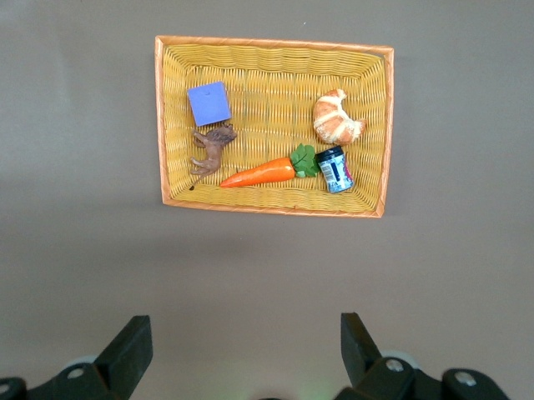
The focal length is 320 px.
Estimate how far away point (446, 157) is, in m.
0.600
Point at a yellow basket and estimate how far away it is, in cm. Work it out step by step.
Position in the image: (275, 79)
Edge pixels: (157, 121), (392, 132)
Apparent size = √((392 − 157)² + (132 − 121)²) = 235 px
True size ≈ 39.7 cm
Distance from the camera = focal length × true size / apparent size = 320 × 39.7 / 235 = 54.1 cm
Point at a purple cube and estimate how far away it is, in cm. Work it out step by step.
Position in the image: (209, 100)
Edge pixels: (204, 85), (214, 123)
Apparent size = √((214 − 204)² + (123 − 85)²) = 39 px
True size ≈ 6.4 cm
Distance from the camera = focal length × true size / apparent size = 320 × 6.4 / 39 = 52.5 cm
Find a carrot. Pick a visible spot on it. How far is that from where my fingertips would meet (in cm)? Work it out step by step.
Where the fingertips would meet: at (247, 318), depth ≈ 16.4 cm
Carrot: at (279, 170), depth ≈ 58.5 cm
Forward = object depth − fingertip depth = 58.5 − 16.4 = 42.1 cm
Right of the fingertips ≈ 2.9 cm
Down from the fingertips ≈ -11.6 cm
Total distance = √(forward² + right² + down²) = √(42.1² + 2.9² + (-11.6)²) = 43.8 cm
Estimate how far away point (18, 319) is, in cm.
66.8
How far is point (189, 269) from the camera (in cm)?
64.4
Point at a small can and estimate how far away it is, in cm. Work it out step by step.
Position in the image: (330, 160)
Edge pixels: (327, 149), (343, 190)
Apparent size = √((343 − 327)² + (190 − 149)²) = 44 px
True size ≈ 7.8 cm
Distance from the camera = focal length × true size / apparent size = 320 × 7.8 / 44 = 56.7 cm
